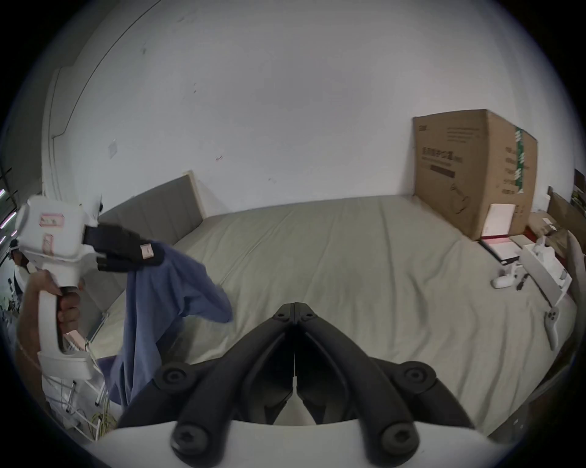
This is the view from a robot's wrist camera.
Prompt: I want to know how far the surface at (306, 93) is from the camera. Measure in centimetres. Digits only.
Response: 75.6

Prompt: Which is the more distant of the surface at (299, 239) and the surface at (238, 223)?
Response: surface at (238, 223)

Prompt: The surface at (398, 335) vs the surface at (356, 321): is the first one nearer the camera? (yes/no)
Response: Yes

Prompt: Which is at less depth: the surface at (259, 174) or the surface at (335, 350)?
Response: surface at (335, 350)

Prompt: How far are the surface at (306, 93) and the surface at (398, 335) from each other, in centimetres? Digits only.
Response: 110.9

